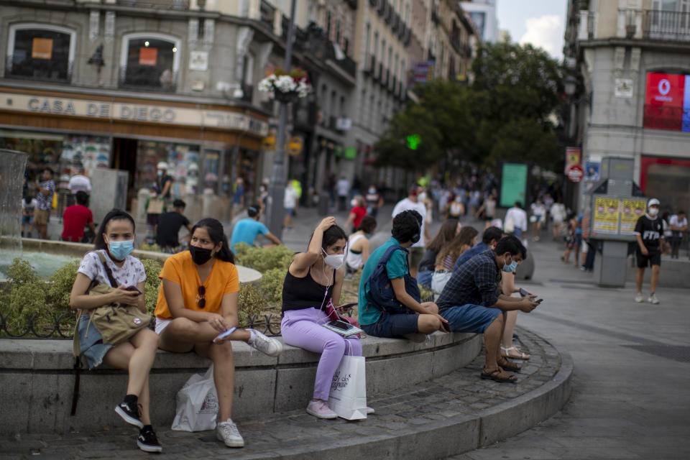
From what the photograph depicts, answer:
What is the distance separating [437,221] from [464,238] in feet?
98.7

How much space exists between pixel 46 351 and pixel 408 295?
281 cm

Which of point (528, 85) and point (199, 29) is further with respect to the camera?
point (528, 85)

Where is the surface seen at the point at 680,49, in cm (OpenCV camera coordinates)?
(1241, -666, 3052)

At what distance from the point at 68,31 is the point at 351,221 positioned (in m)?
16.5

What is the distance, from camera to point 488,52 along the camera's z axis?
164 feet

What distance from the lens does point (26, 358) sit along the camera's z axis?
15.7 ft

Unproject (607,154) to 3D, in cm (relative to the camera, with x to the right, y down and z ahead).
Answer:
(979, -283, 3072)

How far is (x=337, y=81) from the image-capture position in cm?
4569

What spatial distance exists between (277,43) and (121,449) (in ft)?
98.0

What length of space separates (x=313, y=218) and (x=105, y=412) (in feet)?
96.3

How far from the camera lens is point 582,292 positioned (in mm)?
16375

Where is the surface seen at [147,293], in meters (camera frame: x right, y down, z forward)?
(-1.63, 0.52, 6.79)

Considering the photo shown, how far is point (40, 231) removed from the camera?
16.0 meters

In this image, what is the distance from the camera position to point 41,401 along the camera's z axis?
4.81 meters

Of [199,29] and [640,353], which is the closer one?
[640,353]

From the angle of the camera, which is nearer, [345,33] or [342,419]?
[342,419]

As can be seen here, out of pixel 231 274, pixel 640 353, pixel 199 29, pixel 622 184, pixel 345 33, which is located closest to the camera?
pixel 231 274

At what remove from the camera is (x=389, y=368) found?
20.8ft

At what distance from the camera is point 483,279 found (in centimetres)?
709

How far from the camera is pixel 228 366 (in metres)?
5.07

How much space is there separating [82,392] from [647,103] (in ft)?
96.8

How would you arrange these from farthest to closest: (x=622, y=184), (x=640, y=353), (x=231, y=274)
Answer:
(x=622, y=184) → (x=640, y=353) → (x=231, y=274)
